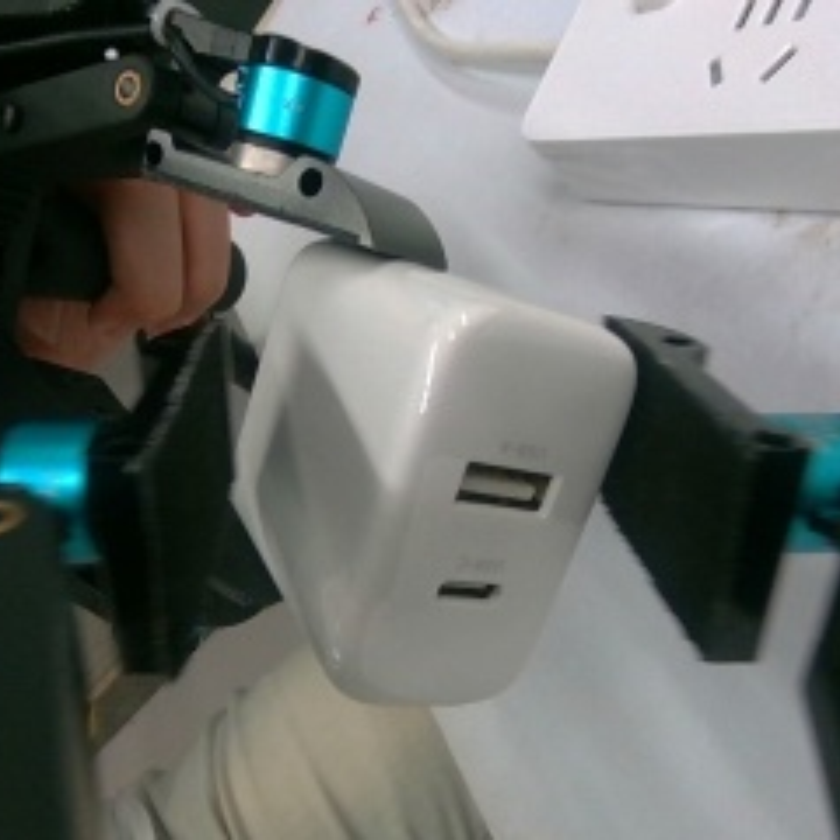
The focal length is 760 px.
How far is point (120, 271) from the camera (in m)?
0.180
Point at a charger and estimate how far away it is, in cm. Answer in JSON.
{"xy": [439, 407], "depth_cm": 8.4}
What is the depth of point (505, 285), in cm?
23.1
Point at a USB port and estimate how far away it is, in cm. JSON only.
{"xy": [495, 484], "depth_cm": 9.1}
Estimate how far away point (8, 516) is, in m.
0.070
